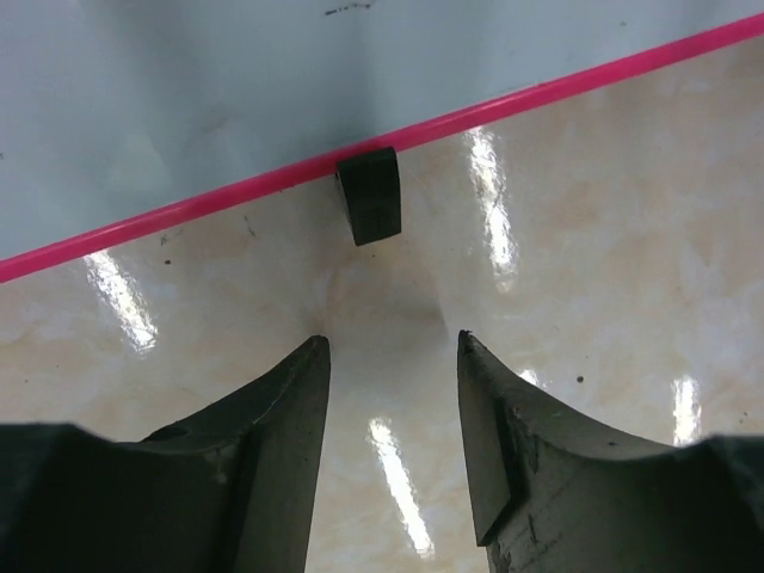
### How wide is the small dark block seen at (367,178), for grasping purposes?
1.3cm

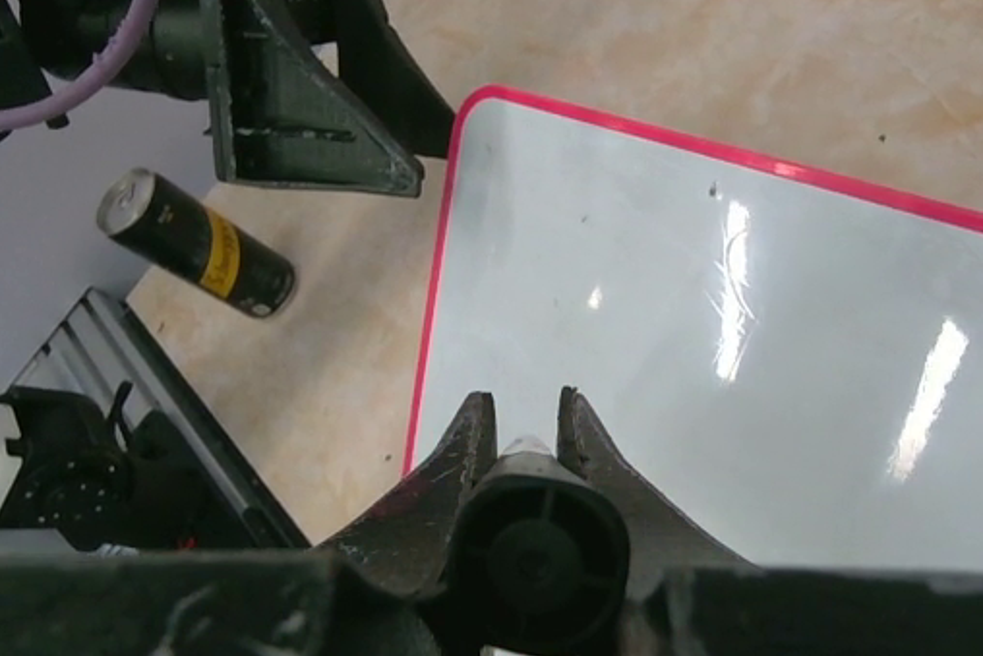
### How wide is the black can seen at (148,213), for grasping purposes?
5.4cm

